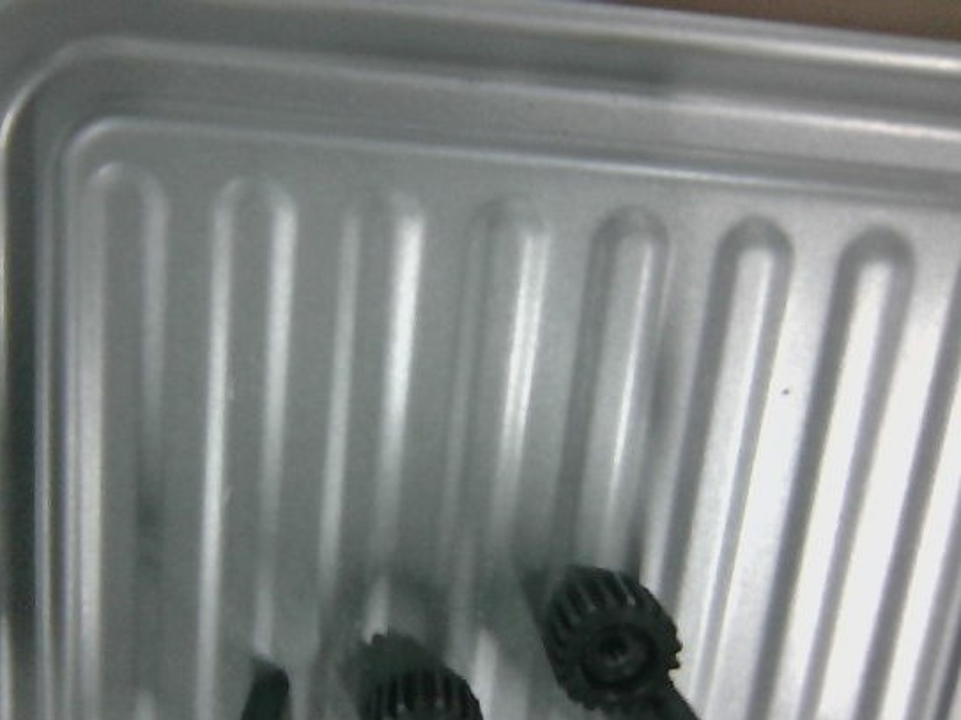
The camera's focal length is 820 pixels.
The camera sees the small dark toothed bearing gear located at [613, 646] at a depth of 14 cm.
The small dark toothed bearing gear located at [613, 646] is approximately 2 cm in width.
